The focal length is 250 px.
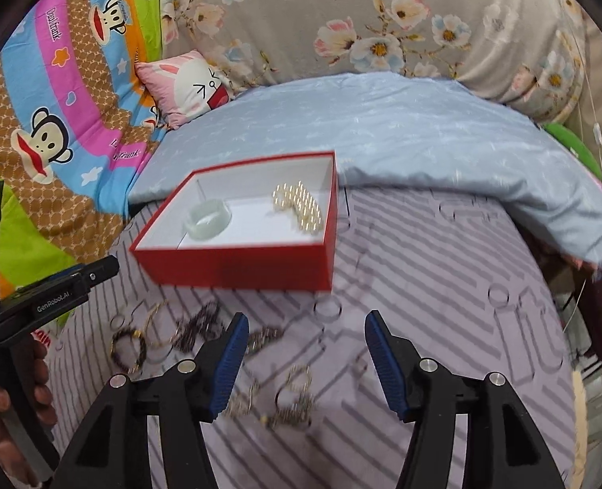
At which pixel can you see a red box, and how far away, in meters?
[241,269], 0.226 meters

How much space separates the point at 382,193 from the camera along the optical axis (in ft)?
1.085

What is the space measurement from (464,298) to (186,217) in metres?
0.373

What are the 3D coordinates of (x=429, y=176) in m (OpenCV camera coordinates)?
(0.181, -0.098, 0.311)

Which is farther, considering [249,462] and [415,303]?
[415,303]

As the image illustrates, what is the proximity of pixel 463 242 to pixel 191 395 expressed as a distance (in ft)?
0.956

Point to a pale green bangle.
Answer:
[207, 223]

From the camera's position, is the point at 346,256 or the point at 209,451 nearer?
the point at 209,451

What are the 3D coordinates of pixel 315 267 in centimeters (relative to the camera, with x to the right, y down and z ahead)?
(1.2, 2.0, 20.9)

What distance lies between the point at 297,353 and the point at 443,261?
0.175 metres

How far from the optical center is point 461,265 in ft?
0.730

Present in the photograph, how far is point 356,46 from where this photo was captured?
0.748 m

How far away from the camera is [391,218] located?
0.291m

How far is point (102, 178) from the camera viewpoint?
43.9 centimetres

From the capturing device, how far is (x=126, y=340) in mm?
223

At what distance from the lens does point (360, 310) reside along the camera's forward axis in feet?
0.698

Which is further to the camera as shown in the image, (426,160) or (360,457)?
(426,160)

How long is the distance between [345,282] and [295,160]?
0.615 ft

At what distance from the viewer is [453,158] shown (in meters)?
0.334

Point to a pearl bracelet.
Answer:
(299, 207)
